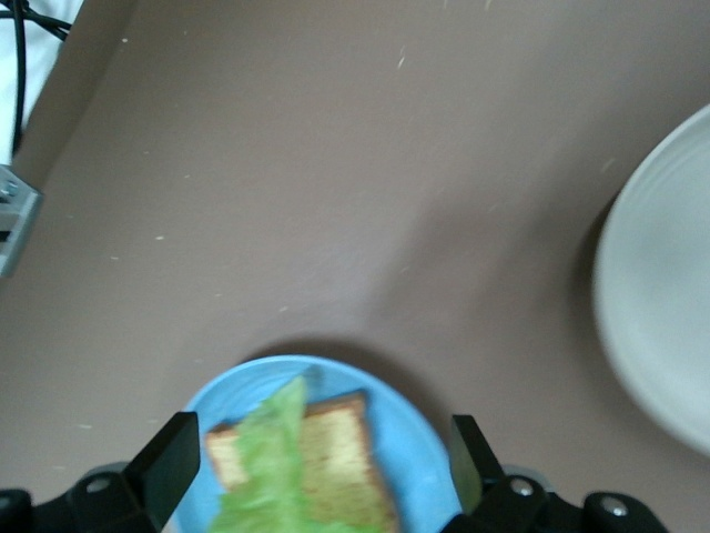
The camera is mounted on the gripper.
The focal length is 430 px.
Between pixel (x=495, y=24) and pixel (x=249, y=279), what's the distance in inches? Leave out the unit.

8.8

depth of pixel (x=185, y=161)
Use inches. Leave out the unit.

12.0

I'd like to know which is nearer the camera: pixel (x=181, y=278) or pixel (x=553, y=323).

pixel (x=553, y=323)

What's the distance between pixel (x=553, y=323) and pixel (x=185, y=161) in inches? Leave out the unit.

10.6

